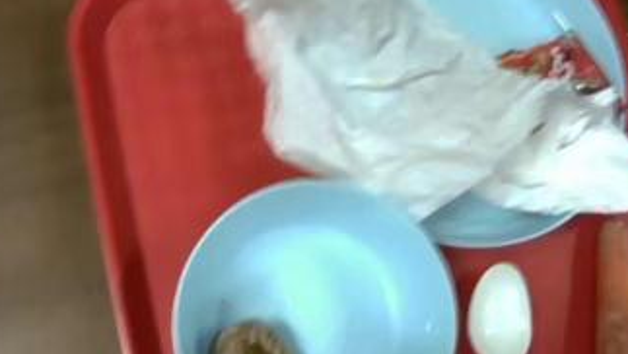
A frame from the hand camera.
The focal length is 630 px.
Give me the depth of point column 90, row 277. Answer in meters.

0.302 metres.

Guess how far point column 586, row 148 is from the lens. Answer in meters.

0.305 metres.

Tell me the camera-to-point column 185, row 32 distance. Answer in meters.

0.336 metres.

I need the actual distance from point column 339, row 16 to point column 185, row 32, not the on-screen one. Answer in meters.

0.084 metres.

